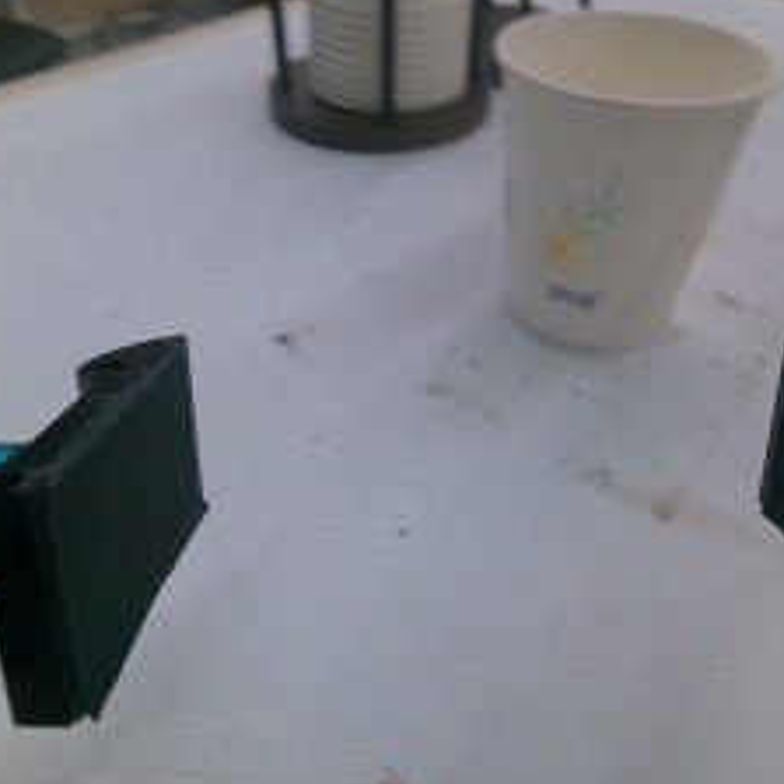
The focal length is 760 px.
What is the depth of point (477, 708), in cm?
14.5
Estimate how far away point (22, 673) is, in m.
0.071
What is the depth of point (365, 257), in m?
0.269
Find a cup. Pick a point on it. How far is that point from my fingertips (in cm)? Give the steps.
Where the fingertips would meet: pixel (481, 417), depth ~ 11.2 cm
Cup: pixel (642, 190), depth ~ 18.9 cm
Ahead = object depth - fingertip depth = 18.9 - 11.2 = 7.7 cm
Right of the fingertips ~ 4.8 cm
Down from the fingertips ~ -5.2 cm
Total distance = sqrt(ahead**2 + right**2 + down**2) = sqrt(7.7**2 + 4.8**2 + (-5.2)**2) = 10.5 cm
